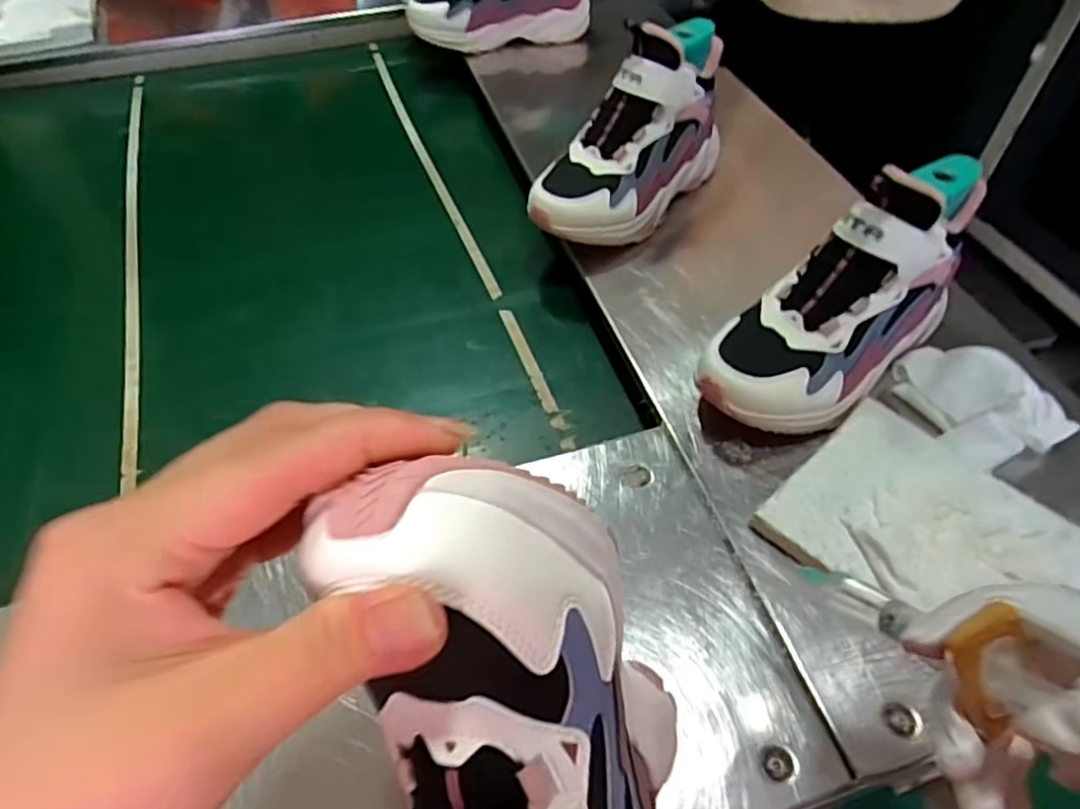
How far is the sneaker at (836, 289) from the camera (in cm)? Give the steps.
Edges: (981, 163), (729, 417)
Actual span across the view ≈ 24.3 cm
Apparent span = √((981 − 729)² + (417 − 163)²) = 358 px
Focal length ≈ 650 px
Distance from the camera = focal length × actual span / apparent span = 650 × 24.3 / 358 = 44.1 cm
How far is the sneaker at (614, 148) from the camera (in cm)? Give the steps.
Edges: (710, 20), (574, 242)
Actual span across the view ≈ 22.8 cm
Apparent span = √((710 − 574)² + (242 − 20)²) = 260 px
Distance from the camera = focal length × actual span / apparent span = 650 × 22.8 / 260 = 57.0 cm
